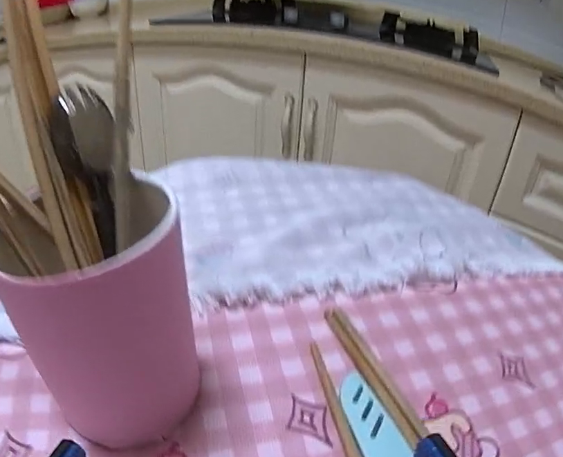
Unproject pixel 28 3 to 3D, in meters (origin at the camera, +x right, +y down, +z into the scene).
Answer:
(-0.116, -0.118, 0.159)

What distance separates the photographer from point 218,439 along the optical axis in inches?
7.40

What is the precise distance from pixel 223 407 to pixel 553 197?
76.4cm

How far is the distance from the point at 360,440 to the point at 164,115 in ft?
2.976

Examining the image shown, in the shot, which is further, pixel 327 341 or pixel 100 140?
pixel 327 341

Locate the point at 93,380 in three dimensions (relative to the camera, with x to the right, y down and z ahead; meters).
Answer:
(-0.075, 0.058, 0.149)

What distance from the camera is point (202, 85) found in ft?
2.897

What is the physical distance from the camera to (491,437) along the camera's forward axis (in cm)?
19.5

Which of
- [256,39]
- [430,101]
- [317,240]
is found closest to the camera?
[317,240]

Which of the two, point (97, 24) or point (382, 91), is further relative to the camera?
point (97, 24)

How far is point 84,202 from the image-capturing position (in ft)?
0.576

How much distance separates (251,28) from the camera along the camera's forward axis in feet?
2.614

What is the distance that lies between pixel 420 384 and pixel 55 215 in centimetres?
21.0

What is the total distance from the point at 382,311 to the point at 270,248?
94 millimetres

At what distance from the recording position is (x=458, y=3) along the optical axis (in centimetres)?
105.7

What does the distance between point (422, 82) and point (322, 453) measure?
689 mm

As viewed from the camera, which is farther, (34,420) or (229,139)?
(229,139)

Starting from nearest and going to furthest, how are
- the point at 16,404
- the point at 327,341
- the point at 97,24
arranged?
the point at 16,404 < the point at 327,341 < the point at 97,24

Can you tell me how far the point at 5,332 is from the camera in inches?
8.97

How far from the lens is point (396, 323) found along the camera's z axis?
0.264 metres

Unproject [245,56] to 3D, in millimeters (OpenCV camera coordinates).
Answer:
(-65, -353, 814)

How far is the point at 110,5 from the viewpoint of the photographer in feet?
4.683

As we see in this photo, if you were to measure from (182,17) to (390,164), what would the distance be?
24.98 inches
